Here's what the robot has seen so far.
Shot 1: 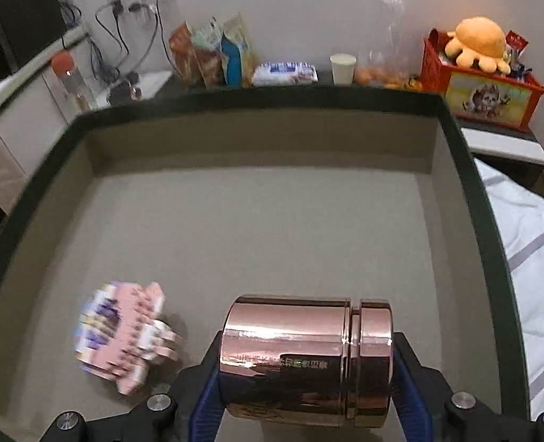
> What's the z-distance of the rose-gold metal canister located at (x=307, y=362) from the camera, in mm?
87
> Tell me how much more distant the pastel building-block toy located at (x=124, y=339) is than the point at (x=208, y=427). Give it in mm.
58
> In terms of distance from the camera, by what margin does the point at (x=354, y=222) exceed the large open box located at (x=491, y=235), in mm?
76
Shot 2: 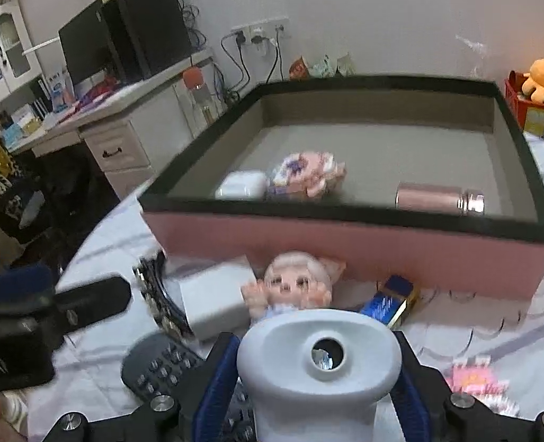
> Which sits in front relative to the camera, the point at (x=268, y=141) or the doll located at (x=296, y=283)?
doll located at (x=296, y=283)
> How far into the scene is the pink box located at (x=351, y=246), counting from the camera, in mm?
181
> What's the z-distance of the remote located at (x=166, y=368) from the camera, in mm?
169
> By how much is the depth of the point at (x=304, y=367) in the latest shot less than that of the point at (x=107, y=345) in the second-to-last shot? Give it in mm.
58
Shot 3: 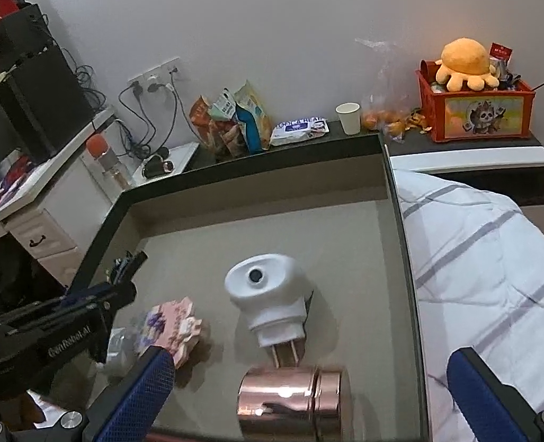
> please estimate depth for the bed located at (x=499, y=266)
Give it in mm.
191
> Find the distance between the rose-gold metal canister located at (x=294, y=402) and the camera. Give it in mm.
134
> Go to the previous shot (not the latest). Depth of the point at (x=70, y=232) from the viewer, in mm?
1500
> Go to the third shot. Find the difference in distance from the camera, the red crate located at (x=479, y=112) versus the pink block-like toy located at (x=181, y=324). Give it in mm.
526
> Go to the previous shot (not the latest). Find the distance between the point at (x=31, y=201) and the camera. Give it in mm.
1284
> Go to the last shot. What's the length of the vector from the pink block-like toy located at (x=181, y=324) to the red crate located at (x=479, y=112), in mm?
905
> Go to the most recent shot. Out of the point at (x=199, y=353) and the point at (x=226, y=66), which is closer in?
point at (x=199, y=353)
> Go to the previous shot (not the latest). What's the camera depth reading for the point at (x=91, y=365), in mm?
195
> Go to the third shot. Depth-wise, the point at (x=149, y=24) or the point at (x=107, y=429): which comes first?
point at (x=107, y=429)
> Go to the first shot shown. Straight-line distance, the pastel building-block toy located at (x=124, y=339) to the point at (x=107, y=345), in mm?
11
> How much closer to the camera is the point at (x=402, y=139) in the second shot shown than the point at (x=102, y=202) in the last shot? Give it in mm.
790
